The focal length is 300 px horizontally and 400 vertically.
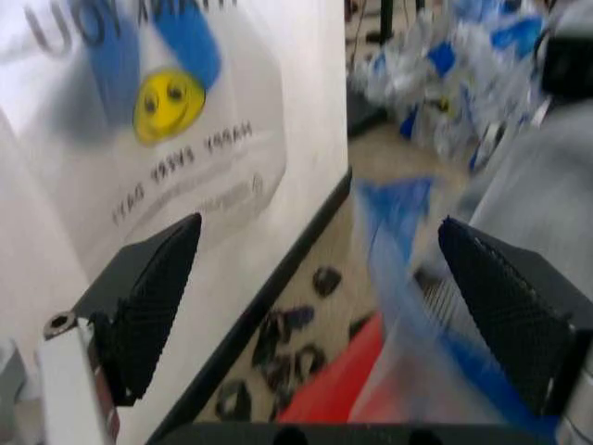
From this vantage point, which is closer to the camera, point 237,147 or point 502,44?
point 237,147

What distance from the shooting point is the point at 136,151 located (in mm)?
338

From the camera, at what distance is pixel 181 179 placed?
0.40 metres

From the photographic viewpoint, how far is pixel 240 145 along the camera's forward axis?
0.43 m

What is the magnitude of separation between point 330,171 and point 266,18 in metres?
0.34

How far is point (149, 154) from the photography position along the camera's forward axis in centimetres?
35.5

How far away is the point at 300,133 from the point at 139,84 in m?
0.34

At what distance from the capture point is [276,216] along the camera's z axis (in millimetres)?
599

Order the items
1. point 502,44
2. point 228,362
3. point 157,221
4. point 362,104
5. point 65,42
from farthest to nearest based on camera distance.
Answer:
point 362,104, point 502,44, point 228,362, point 157,221, point 65,42

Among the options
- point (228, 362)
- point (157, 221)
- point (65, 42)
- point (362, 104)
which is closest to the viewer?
point (65, 42)

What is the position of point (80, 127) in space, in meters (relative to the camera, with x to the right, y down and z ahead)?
(-0.201, -0.070, 0.278)

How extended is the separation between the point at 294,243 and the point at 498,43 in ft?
2.10

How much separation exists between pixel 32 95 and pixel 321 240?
2.018ft

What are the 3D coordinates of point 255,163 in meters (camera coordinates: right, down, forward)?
(-0.059, -0.070, 0.451)

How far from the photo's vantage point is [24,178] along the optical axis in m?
0.27

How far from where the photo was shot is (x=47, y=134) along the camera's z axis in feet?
0.84

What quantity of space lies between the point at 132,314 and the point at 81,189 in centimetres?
26.3

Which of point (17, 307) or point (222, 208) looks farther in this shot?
point (222, 208)

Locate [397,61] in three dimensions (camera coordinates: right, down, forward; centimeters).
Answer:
(34.0, -40.7, 98.5)

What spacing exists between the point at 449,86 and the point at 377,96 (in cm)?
26.5

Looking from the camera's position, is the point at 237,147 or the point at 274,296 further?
the point at 274,296

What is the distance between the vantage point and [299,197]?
0.66 metres

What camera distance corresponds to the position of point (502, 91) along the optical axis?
765mm
